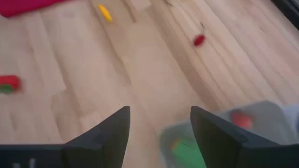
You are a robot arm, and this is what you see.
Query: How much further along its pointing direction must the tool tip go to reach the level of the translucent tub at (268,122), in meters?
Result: around 0.125 m
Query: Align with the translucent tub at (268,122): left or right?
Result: right
